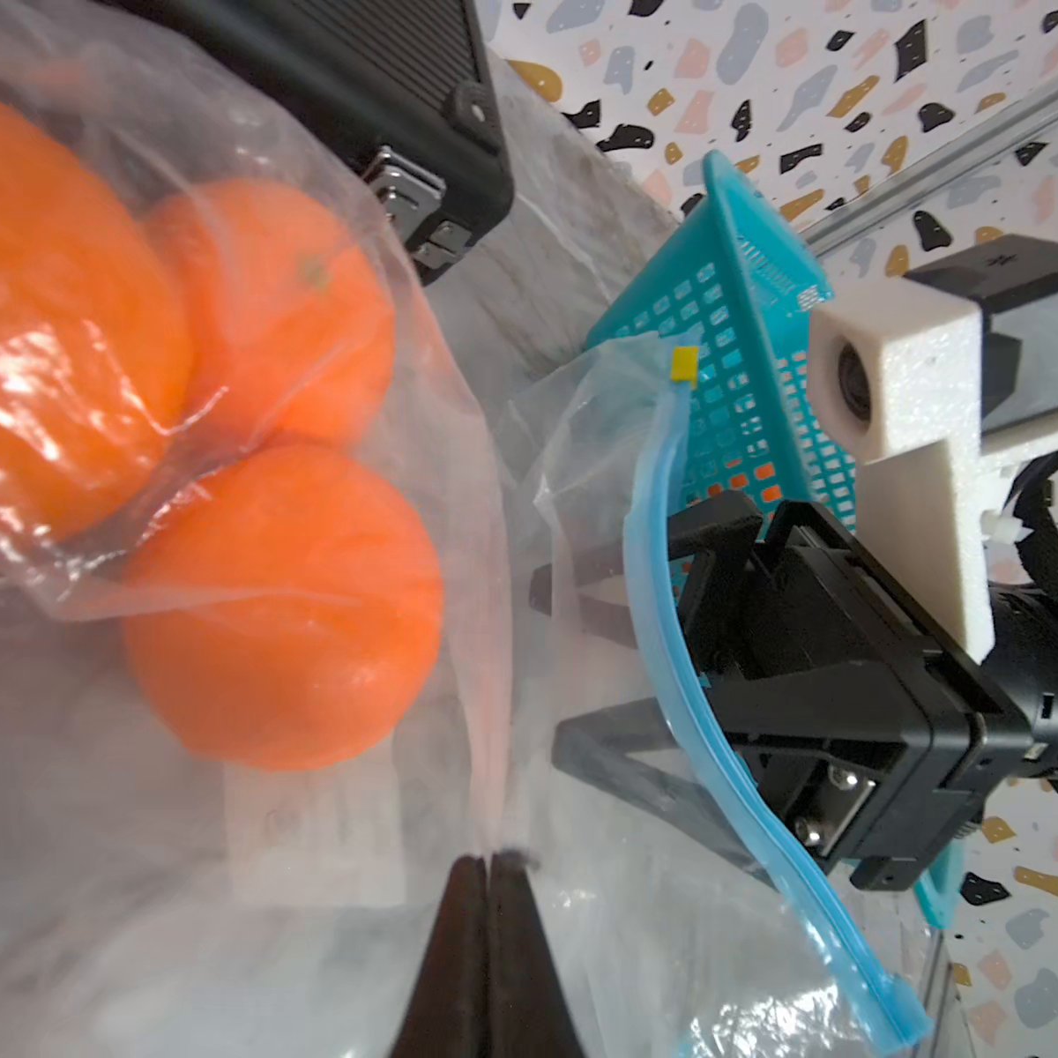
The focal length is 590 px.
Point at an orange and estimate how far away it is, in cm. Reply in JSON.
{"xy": [282, 674], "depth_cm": 11.8}
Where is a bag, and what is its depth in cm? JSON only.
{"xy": [76, 460], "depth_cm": 9.3}
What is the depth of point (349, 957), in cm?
16.8
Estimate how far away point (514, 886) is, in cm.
8.5
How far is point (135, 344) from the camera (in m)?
0.097
